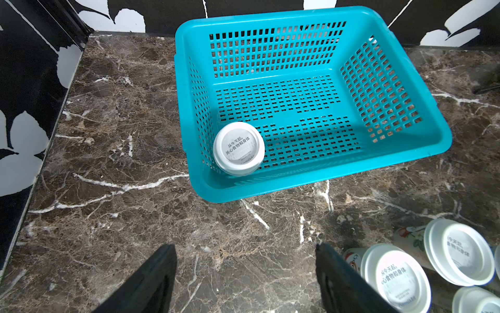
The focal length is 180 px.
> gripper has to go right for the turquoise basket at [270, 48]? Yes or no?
Yes.
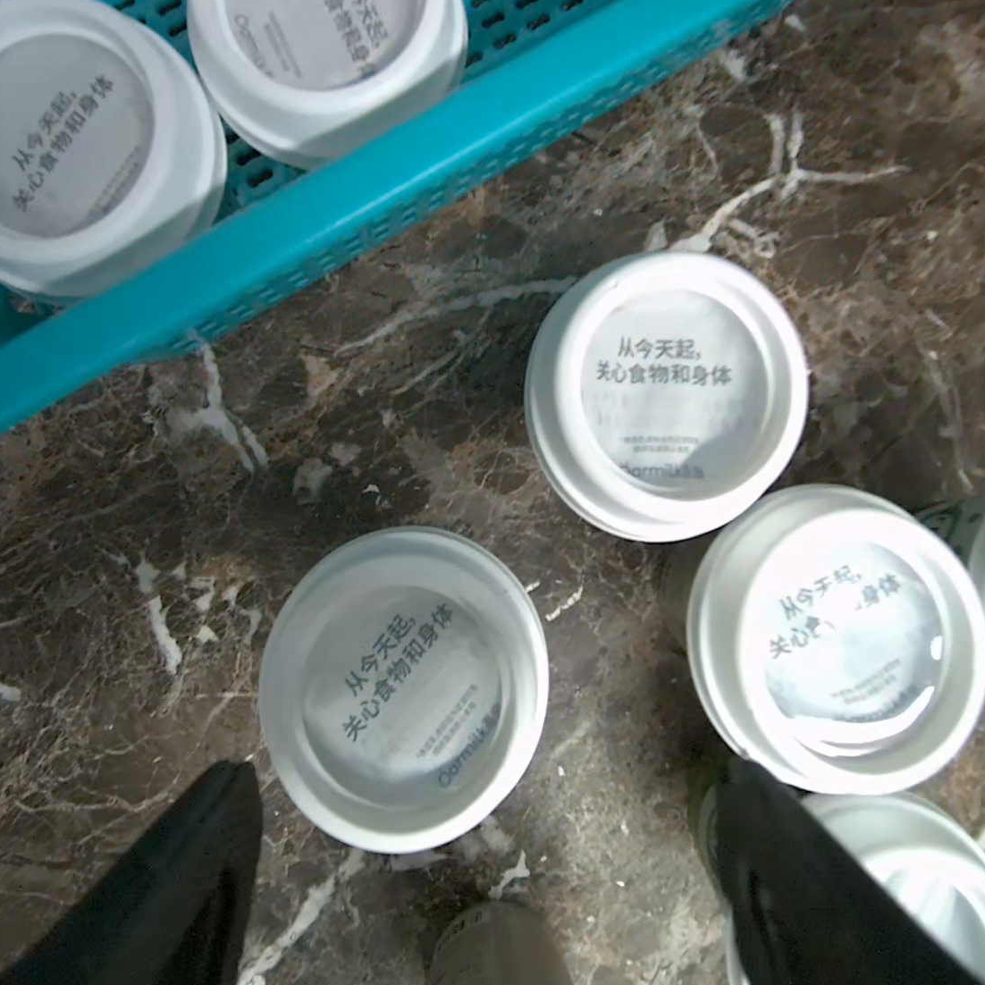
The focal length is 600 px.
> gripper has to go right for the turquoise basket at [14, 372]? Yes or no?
No.
